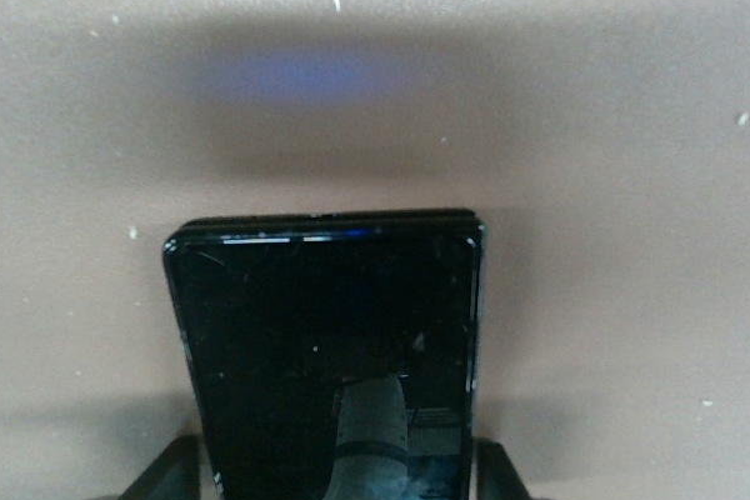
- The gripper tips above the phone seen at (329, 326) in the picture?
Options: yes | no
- no
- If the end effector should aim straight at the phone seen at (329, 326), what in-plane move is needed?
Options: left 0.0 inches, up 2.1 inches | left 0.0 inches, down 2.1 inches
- left 0.0 inches, up 2.1 inches
